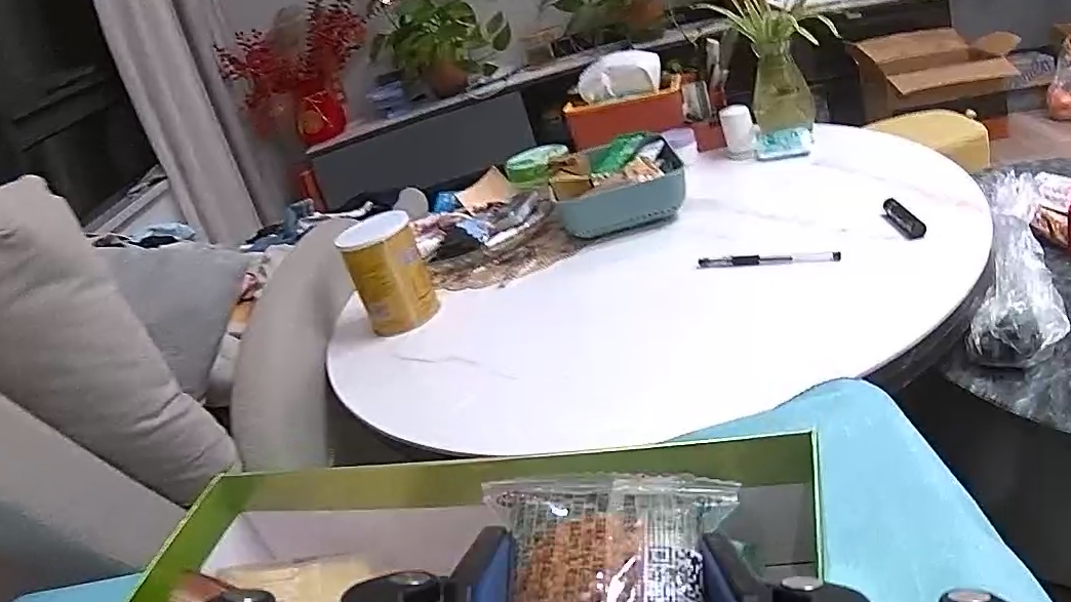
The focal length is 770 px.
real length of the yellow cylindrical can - 132 millimetres
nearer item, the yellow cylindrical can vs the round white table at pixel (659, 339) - The round white table
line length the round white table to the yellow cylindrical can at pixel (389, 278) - 313 millimetres
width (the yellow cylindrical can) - 81 millimetres
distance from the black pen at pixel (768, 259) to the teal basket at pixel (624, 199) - 212 millimetres
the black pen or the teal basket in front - The black pen
